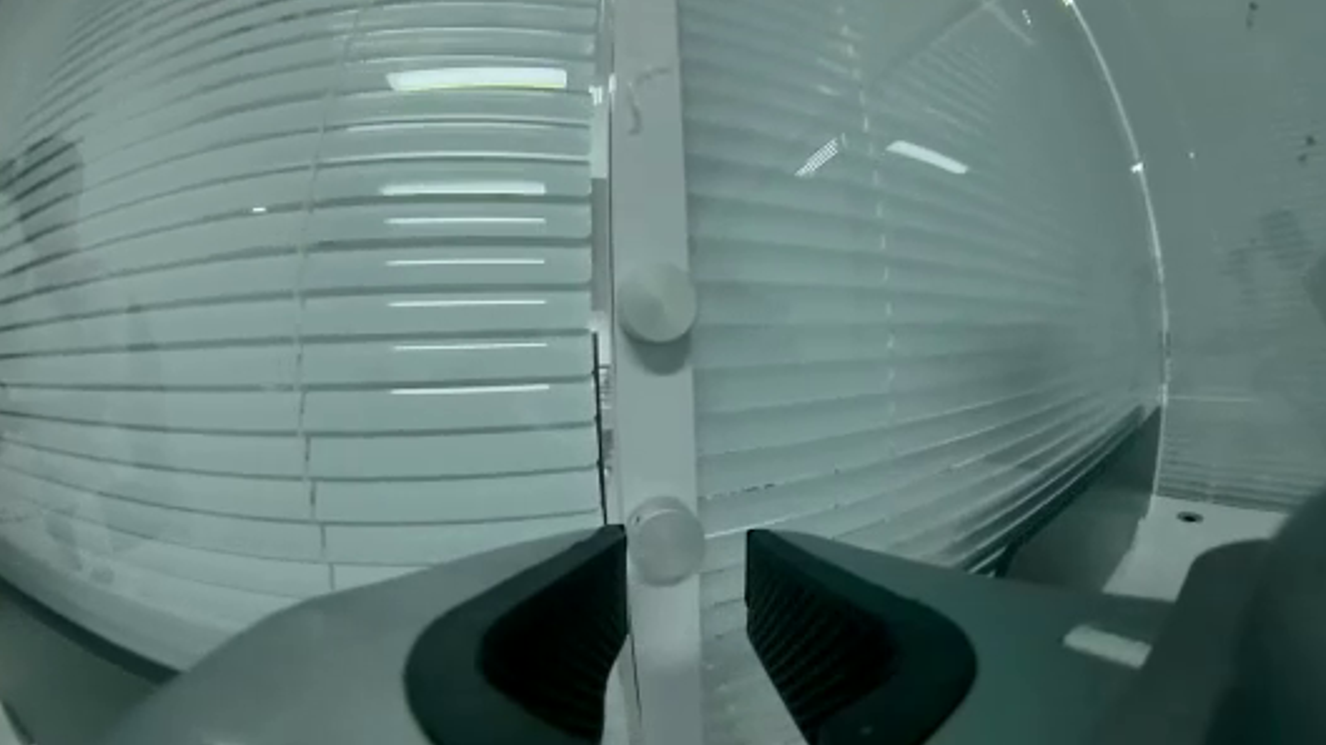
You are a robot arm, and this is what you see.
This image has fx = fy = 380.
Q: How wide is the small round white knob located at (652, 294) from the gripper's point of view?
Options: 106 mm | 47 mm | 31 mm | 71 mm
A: 31 mm
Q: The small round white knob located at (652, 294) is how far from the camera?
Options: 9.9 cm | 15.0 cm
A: 15.0 cm
